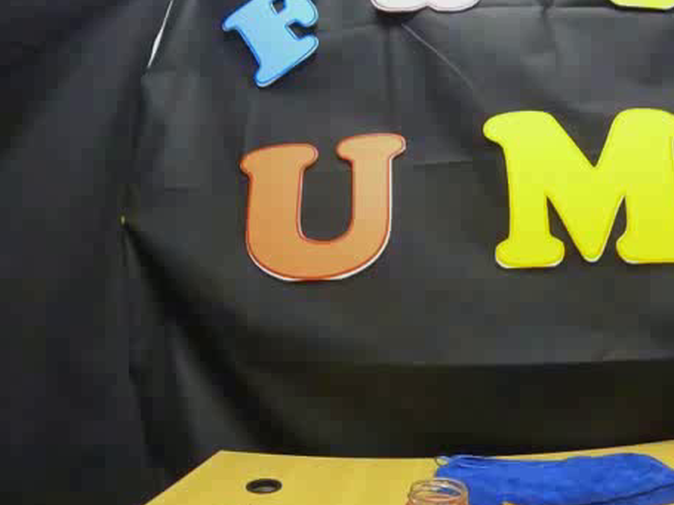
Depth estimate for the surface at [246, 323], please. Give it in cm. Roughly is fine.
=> 75 cm
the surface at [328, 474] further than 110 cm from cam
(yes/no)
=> No
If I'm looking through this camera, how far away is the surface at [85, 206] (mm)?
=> 751 mm
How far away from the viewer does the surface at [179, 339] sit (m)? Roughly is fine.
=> 0.79 m
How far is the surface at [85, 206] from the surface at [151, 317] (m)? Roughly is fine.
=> 0.26 m
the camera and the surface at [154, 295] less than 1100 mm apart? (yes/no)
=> Yes
